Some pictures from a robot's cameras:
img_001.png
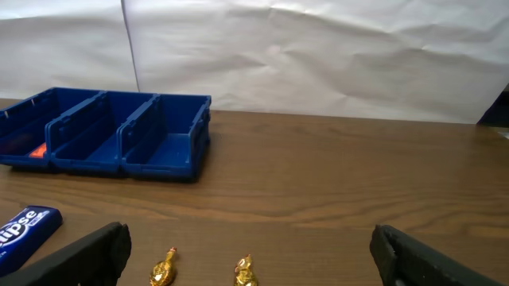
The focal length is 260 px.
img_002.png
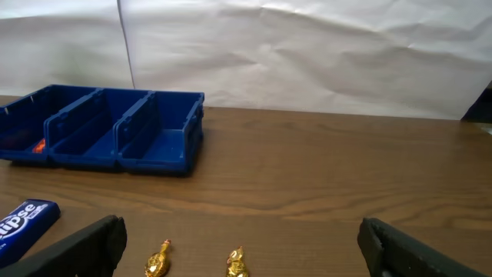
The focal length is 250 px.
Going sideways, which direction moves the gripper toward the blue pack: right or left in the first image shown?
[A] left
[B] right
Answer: [A] left
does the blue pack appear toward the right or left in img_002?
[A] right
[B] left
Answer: [B] left
